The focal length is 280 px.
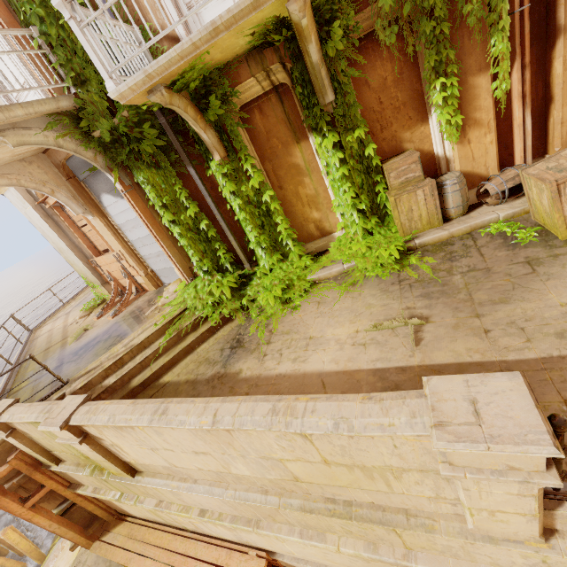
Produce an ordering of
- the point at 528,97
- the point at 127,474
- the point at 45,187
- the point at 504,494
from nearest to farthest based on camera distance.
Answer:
1. the point at 504,494
2. the point at 127,474
3. the point at 528,97
4. the point at 45,187

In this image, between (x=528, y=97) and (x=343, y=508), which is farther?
(x=528, y=97)

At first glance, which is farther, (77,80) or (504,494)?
(77,80)

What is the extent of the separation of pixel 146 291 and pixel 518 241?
9853 mm

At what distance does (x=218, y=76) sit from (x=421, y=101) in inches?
150

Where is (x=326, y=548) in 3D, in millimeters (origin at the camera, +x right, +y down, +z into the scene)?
(538, 3323, 3551)

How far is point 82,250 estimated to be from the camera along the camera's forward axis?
9.78 m

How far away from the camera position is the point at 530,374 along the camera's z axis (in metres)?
3.01

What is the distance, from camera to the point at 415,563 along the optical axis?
3.08 metres

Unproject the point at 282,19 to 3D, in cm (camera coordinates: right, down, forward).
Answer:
(-2, -400, 430)

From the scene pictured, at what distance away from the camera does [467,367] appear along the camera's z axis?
3359 millimetres

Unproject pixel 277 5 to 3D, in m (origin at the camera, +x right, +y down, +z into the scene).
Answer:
(-0.08, -3.62, 3.70)

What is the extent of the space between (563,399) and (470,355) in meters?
0.87

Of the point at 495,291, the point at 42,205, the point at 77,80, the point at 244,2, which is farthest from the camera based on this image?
the point at 42,205

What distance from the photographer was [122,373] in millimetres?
6043

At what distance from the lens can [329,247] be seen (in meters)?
7.21

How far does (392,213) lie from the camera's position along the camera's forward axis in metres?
6.22

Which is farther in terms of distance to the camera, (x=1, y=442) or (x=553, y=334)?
(x=1, y=442)

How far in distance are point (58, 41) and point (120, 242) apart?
472 centimetres

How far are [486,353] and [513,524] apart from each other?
5.57 ft

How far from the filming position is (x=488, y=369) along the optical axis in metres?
3.23

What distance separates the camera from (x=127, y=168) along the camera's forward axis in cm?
624

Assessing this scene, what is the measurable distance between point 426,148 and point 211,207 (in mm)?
4778
